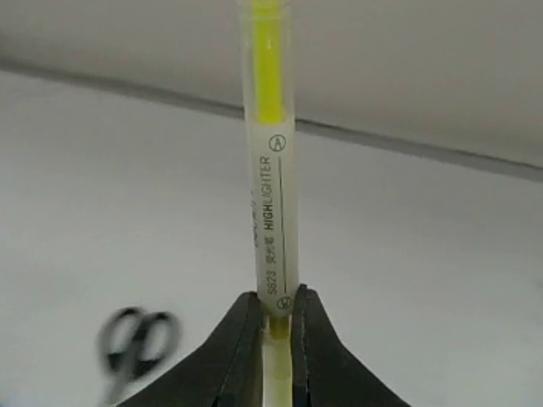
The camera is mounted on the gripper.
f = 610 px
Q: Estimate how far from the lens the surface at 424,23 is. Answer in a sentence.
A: Measured from the camera, the surface at 424,23 is 53.1 centimeters away.
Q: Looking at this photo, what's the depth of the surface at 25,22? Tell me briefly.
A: The scene depth at the surface at 25,22 is 78.1 centimeters.
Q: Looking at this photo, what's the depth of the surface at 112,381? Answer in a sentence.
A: The camera is separated from the surface at 112,381 by 49.0 centimeters.
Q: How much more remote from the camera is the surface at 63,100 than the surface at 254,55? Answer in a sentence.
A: The depth of the surface at 63,100 exceeds that of the surface at 254,55 by 65.3 centimeters.
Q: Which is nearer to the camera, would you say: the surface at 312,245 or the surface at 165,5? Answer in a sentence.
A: Comparing the surface at 312,245 and the surface at 165,5, the smaller distance from the camera belongs to the surface at 312,245.
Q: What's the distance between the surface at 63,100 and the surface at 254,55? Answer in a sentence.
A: Going straight from the surface at 63,100 to the surface at 254,55 covers 70.8 centimeters.
